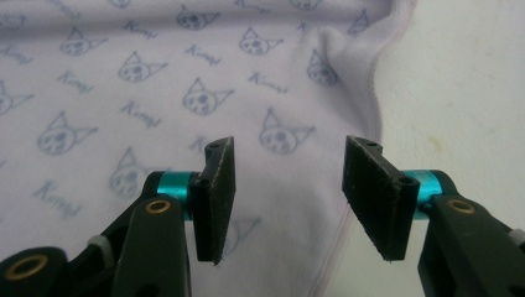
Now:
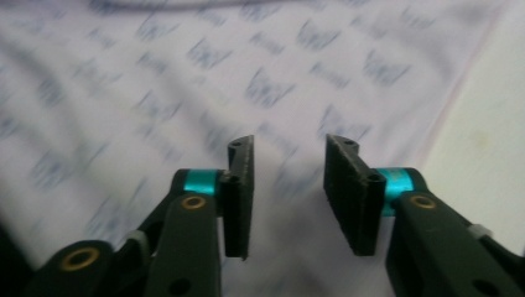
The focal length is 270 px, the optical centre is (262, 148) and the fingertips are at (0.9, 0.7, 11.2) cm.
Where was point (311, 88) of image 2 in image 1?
[251, 94]
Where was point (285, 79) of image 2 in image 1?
[223, 87]
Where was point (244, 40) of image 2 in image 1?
[180, 51]
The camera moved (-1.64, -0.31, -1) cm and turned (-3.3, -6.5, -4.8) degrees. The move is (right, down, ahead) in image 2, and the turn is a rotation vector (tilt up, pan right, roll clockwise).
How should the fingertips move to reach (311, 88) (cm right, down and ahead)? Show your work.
Same point in image 1: (251, 94)
Lens distortion: small
With the camera's turn undone = (251, 94) rotated by (3.3, 6.5, 4.8) degrees = (287, 78)
Shift in x = 287 - 311 = -24 px
Pixels from centre = 287 - 262 = 25 px
Depth = (focal length × move right - pixels from centre × move ahead) / shift = (270 × (-1.64) - 25 × (-1)) / (-24) = (-442.8 - (-25)) / (-24) = -417.8 / (-24) = 17.4 cm
Right of the camera = (x - centre x) × depth / focal length = (311 - 262) × 17.4 / 270 = 3.2 cm
Down from the camera = (y - centre y) × depth / focal length = (88 - 148) × 17.4 / 270 = -3.9 cm
Offset = (right, down, depth) - fingertips = (3.2, -3.9, 17.4) - (0.9, 0.7, 11.2) = (2.3, -4.6, 6.2) cm
Between the fingers? no
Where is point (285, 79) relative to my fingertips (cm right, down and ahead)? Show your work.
Same point in image 1: (223, 87)
Lens distortion: small
With the camera's turn undone = (223, 87) rotated by (3.3, 6.5, 4.8) degrees = (259, 69)
Shift in x = 259 - 285 = -26 px
Pixels from centre = 259 - 262 = -3 px
Depth = (focal length × move right - pixels from centre × move ahead) / shift = (270 × (-1.64) - (-3) × (-1)) / (-26) = (-442.8 - 3) / (-26) = -445.8 / (-26) = 17.1 cm
Right of the camera = (x - centre x) × depth / focal length = (285 - 262) × 17.1 / 270 = 1.5 cm
Down from the camera = (y - centre y) × depth / focal length = (79 - 148) × 17.1 / 270 = -4.4 cm
Offset = (right, down, depth) - fingertips = (1.5, -4.4, 17.1) - (0.9, 0.7, 11.2) = (0.6, -5.1, 5.9) cm
Between the fingers? no
